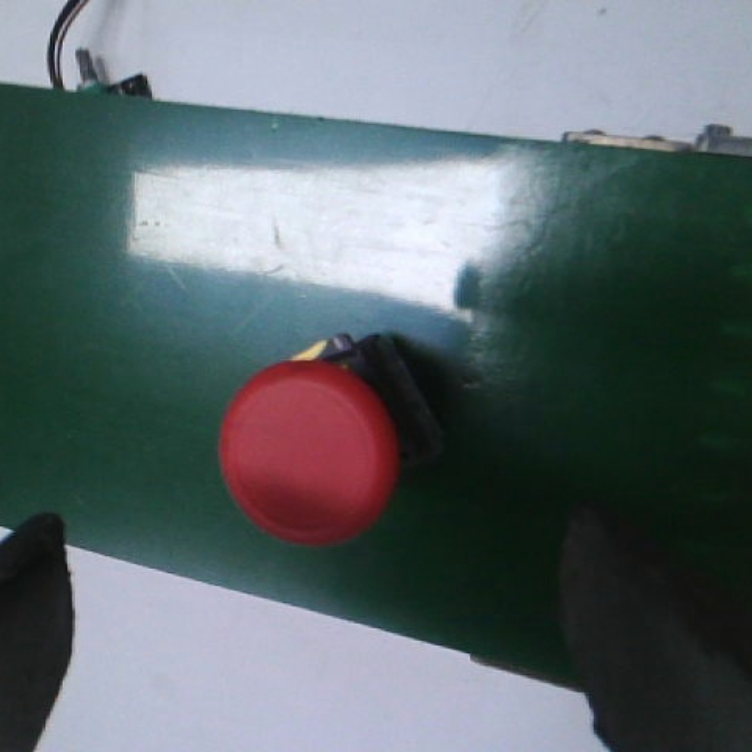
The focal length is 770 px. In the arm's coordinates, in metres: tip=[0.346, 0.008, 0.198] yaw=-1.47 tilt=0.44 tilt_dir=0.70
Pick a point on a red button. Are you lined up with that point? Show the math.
Red button: pixel (309, 442)
Going straight down, the gripper lands at: (386, 511)
Offset right in the image ≈ -0.016 m
Offset up in the image ≈ 0.015 m
Image right, in the arm's axes = (cos(yaw), sin(yaw)) = (cos(-1.47), sin(-1.47)) = (0.101, -0.995)
Image up, in the arm's axes = (-sin(yaw), cos(yaw)) = (0.995, 0.101)
Move = offset right · image right + offset up · image up = -0.016 · (0.101, -0.995) + 0.015 · (0.995, 0.101) = (0.013, 0.017) m
Target = tip + move = (0.346, 0.008) + (0.013, 0.017) = (0.359, 0.025) m
Distance to move = √(0.013² + 0.017²) = 0.021 m
Lined up (within 0.02 m)? 0.021 ≥ 0.02, so no
